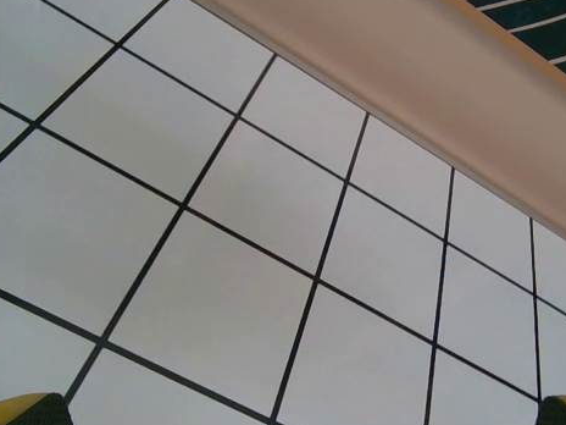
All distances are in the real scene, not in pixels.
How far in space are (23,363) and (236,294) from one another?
0.117 meters

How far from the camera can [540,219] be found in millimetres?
487

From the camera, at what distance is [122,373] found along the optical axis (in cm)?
24.0

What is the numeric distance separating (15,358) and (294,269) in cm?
16.8

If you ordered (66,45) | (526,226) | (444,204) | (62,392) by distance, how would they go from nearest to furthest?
(62,392)
(66,45)
(444,204)
(526,226)

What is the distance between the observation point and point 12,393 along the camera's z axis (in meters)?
0.216

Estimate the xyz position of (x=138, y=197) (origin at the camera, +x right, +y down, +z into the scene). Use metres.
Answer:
(-0.089, -0.009, 0.301)

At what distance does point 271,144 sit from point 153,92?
0.094 metres

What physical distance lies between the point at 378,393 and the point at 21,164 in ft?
0.830

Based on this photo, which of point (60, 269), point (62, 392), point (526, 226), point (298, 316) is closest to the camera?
point (62, 392)

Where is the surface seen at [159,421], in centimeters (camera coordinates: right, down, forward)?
(-6.1, 10.4, 23.4)

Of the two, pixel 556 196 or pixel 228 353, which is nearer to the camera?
pixel 228 353

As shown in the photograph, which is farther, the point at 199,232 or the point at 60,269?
the point at 199,232

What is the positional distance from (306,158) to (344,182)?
3.6 centimetres

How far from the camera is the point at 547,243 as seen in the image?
1.540 ft

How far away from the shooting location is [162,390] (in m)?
0.243

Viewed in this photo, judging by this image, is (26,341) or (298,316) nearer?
(26,341)

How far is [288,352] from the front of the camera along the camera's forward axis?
11.23 inches

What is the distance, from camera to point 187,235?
11.84 inches

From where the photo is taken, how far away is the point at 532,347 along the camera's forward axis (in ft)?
1.241

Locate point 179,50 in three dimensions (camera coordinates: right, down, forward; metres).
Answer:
(-0.081, -0.127, 0.390)

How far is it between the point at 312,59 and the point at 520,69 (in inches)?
7.29

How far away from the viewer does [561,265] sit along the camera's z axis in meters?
0.459
